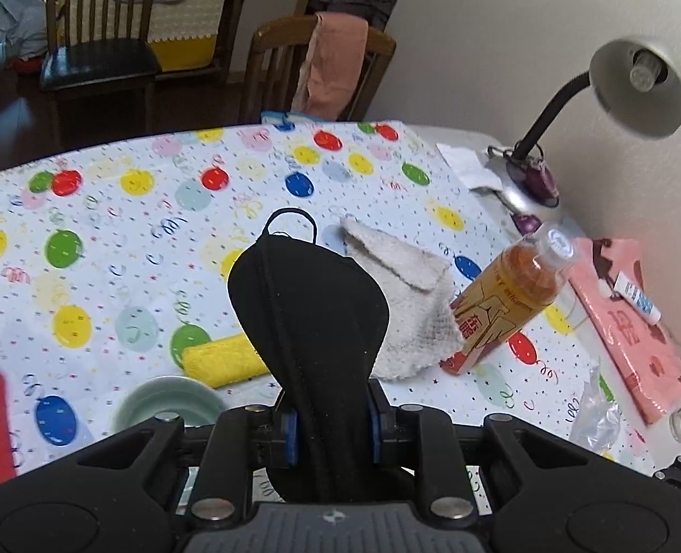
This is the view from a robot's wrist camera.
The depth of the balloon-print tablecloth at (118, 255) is 371 mm.
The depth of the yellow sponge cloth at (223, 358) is 326 mm.
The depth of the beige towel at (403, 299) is 446 mm.
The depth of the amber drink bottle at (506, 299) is 328 mm.
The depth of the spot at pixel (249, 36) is 1773 mm.
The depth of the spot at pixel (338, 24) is 910 mm.
